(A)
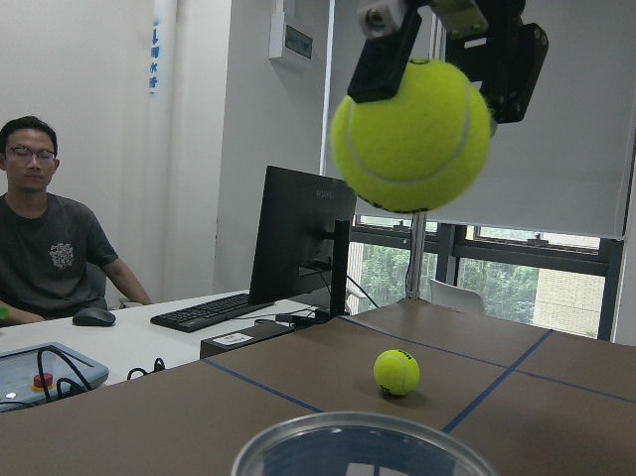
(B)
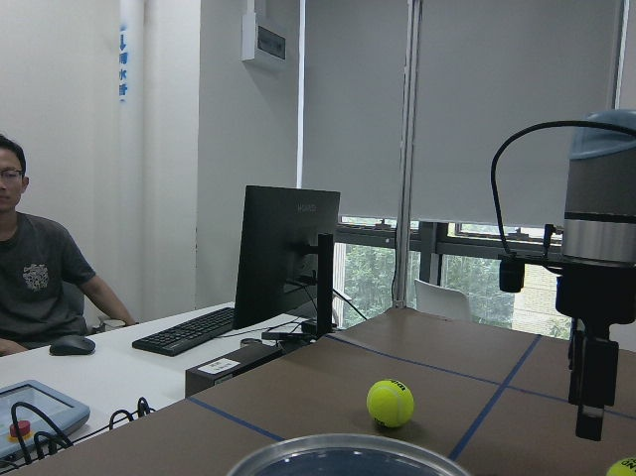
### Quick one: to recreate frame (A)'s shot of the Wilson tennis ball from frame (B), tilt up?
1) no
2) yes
1

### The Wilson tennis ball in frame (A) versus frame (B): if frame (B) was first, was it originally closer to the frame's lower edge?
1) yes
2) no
1

